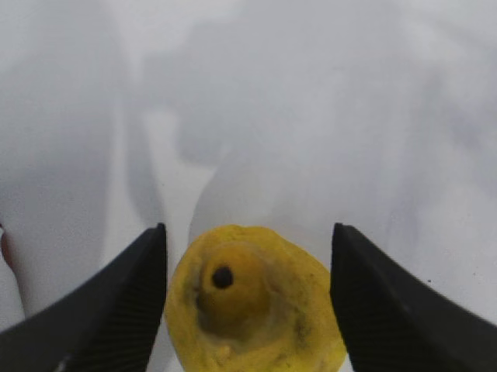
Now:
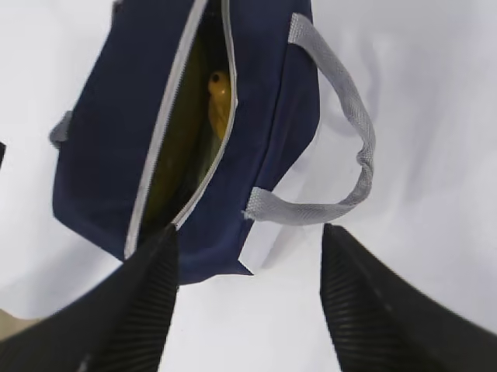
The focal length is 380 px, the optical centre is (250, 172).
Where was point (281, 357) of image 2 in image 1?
out of view
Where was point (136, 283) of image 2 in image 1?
on the gripper
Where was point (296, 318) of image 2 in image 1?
out of view
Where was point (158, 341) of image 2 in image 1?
on the gripper
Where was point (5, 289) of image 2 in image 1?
out of view
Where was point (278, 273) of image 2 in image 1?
out of view
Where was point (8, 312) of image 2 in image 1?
out of view
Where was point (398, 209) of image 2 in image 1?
out of view
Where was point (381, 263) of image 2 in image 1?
on the gripper
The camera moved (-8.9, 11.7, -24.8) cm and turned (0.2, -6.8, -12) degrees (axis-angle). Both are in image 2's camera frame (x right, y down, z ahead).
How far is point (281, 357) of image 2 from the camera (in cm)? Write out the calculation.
Match in image 1: out of view, so can't triangulate
Depth: about 40.3 cm
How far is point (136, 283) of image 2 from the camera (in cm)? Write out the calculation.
Match in image 1: it moves with the camera, so can't triangulate
Depth: about 8.4 cm
